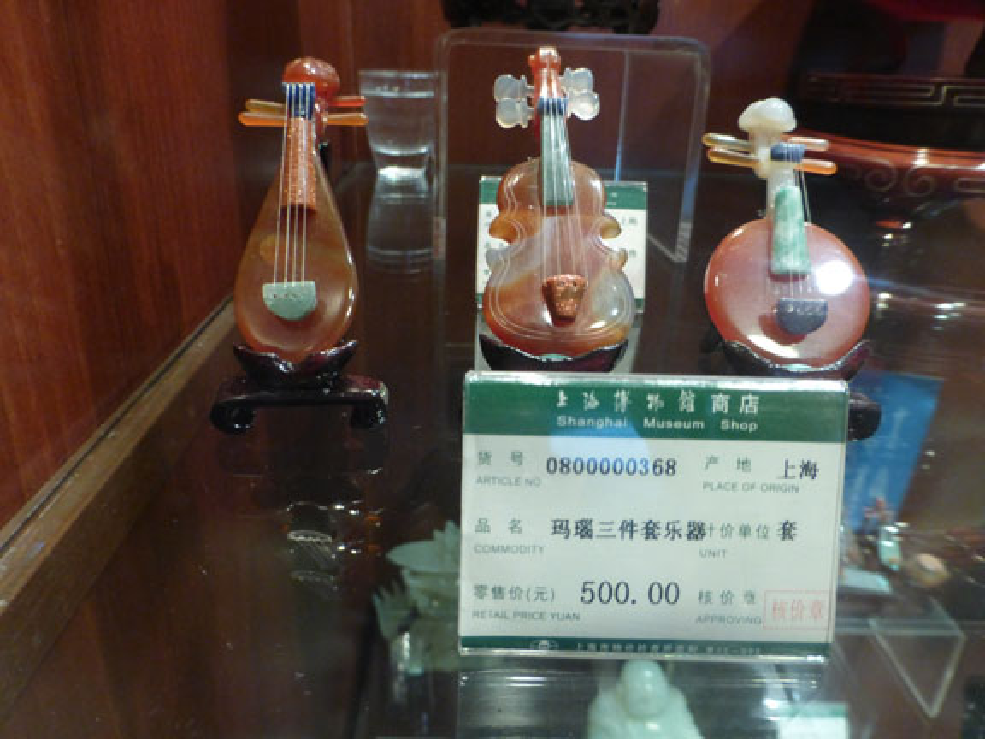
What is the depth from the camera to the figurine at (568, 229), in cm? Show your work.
Edges: (554, 47), (543, 369)
Real span across the view ≈ 11.5 cm
Span in the image = √((554 - 543)² + (369 - 47)²) = 322 px
Focal length ≈ 710 px
Depth = focal length · real span / span in the image = 710 · 11.5 / 322 = 25.4 cm
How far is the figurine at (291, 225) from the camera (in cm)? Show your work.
Edges: (291, 61), (303, 407)
Real span across the view ≈ 12.3 cm
Span in the image = √((303 - 291)² + (407 - 61)²) = 346 px
Depth = focal length · real span / span in the image = 710 · 12.3 / 346 = 25.2 cm
